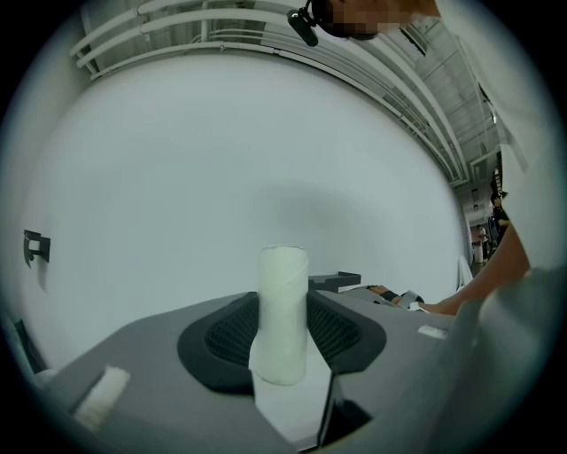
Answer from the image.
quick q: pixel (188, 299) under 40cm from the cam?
yes
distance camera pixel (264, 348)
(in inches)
3.8in
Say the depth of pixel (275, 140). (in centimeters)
39.1cm
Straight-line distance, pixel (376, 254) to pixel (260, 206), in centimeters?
42.9cm
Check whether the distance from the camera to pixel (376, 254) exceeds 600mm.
no
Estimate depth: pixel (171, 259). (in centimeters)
25.2cm
